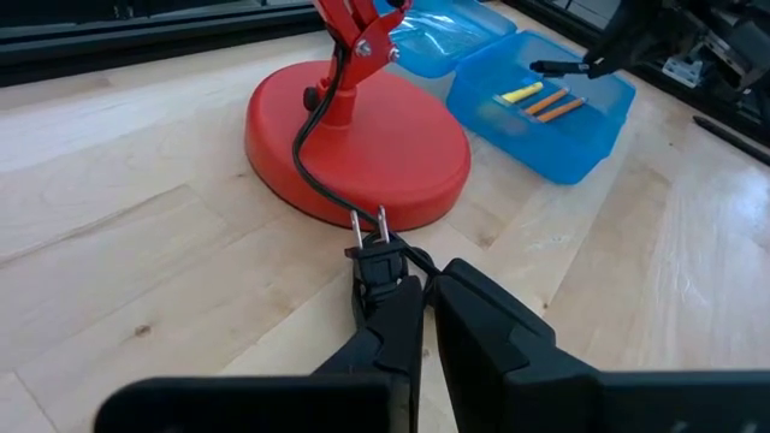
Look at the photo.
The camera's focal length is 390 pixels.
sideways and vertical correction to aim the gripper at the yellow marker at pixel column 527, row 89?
134 millimeters to the right, 45 millimeters up
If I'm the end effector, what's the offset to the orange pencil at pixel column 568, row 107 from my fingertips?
177 millimeters to the right, 28 millimeters up, 325 millimeters forward
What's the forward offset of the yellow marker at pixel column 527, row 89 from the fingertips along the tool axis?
329 millimeters
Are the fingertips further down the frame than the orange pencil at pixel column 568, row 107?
yes
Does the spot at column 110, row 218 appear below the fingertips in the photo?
no
